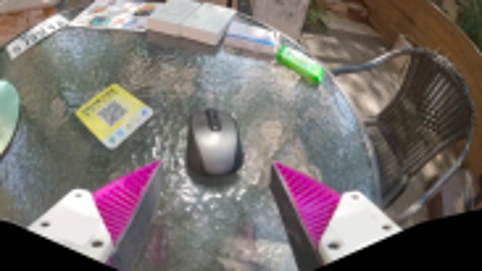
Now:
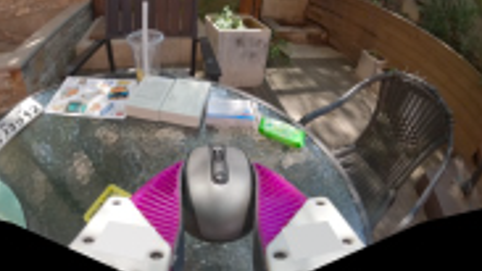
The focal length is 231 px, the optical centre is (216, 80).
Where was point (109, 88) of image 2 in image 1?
[136, 8]
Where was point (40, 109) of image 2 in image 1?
[65, 22]
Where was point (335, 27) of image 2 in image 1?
[377, 7]
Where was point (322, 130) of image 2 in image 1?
hidden
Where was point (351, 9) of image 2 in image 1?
out of view
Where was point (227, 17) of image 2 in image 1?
out of view
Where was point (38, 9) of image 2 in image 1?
out of view
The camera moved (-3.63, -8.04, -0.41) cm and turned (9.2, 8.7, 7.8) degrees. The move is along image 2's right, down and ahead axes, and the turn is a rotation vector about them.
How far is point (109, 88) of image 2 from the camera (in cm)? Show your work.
Same point in image 1: (136, 8)
Lens distortion: too large to triangulate
Depth ≈ 51.4 cm
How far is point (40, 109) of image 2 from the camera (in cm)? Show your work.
Same point in image 1: (65, 22)
Lens distortion: too large to triangulate
Depth ≈ 41.3 cm
